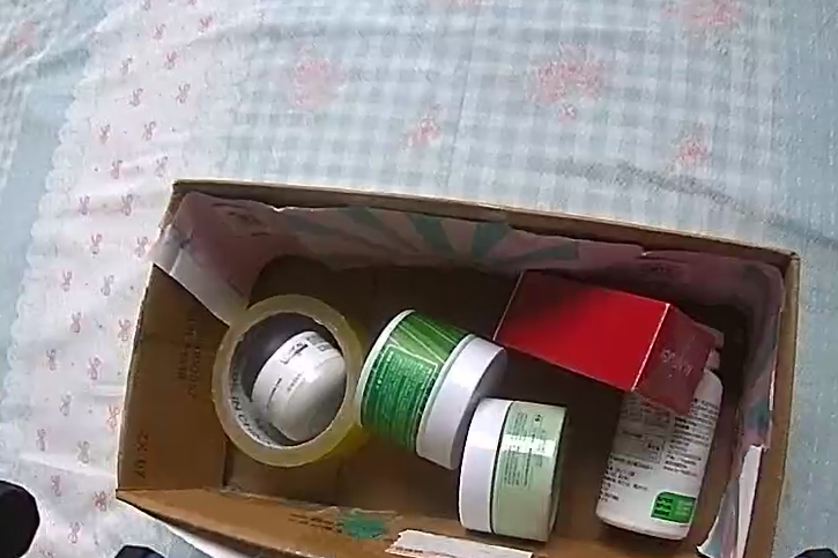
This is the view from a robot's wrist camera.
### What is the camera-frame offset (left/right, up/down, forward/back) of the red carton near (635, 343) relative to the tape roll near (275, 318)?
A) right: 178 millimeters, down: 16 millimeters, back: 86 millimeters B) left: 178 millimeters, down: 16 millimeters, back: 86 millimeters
A) right: 178 millimeters, down: 16 millimeters, back: 86 millimeters

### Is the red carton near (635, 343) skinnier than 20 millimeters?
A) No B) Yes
A) No

